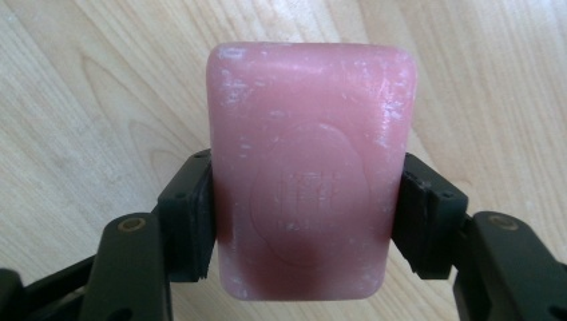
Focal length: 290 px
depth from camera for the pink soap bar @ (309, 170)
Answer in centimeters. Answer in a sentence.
The picture puts the pink soap bar @ (309, 170) at a depth of 6.5 cm.
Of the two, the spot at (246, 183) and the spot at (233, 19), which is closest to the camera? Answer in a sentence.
Comparing the spot at (246, 183) with the spot at (233, 19), the nearer to the camera is the spot at (246, 183).
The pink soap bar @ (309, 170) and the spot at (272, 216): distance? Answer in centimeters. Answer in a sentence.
The spot at (272, 216) lies at a distance from the pink soap bar @ (309, 170) of about 1.4 cm.
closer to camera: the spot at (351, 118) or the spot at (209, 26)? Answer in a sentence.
Weighing the spot at (351, 118) against the spot at (209, 26) for camera distance, the nearer is the spot at (351, 118).
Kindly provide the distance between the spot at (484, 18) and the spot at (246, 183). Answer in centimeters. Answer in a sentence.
A string stretched from the spot at (484, 18) to the spot at (246, 183) would measure 14.1 cm.
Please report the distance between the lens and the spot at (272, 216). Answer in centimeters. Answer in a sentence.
The depth of the spot at (272, 216) is 6.8 cm.
